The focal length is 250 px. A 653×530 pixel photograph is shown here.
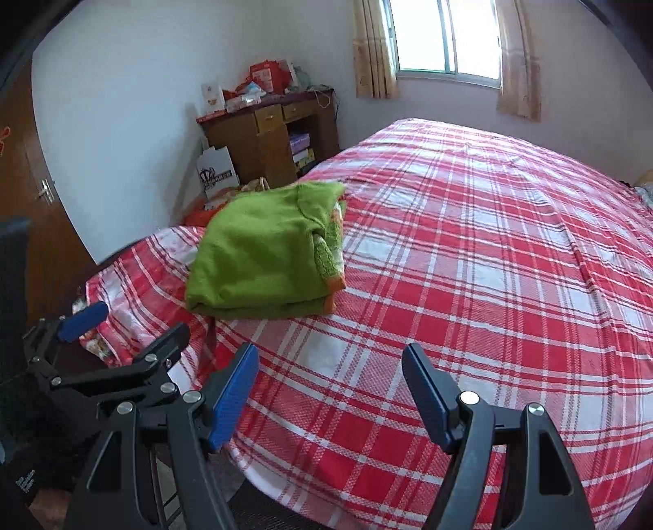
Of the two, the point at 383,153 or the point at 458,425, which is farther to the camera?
the point at 383,153

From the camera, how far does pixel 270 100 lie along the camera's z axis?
1.348m

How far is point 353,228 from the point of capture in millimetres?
378

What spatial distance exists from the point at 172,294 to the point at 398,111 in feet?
7.506

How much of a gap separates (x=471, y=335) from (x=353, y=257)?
0.180 metres

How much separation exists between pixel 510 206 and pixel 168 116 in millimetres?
1961

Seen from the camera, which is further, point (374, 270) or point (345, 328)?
point (374, 270)

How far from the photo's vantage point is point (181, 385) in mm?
220

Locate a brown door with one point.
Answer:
(36, 195)

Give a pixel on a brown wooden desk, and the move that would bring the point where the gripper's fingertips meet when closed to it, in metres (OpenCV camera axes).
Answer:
(269, 135), offset (-0.404, -1.021, 1.331)

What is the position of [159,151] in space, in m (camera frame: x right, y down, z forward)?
(-1.160, -0.888, 1.256)

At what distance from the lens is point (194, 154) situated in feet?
5.015

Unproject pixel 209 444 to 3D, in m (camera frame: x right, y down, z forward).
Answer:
(-0.038, 0.052, 0.061)

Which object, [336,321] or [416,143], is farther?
[416,143]

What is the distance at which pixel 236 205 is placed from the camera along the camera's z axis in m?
0.392

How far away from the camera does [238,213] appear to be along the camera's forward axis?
36.5 centimetres

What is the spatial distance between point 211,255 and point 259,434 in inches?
8.63

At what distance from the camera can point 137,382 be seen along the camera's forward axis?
8.5 centimetres

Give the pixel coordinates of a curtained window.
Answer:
[447, 36]

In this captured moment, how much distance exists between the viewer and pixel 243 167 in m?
1.606
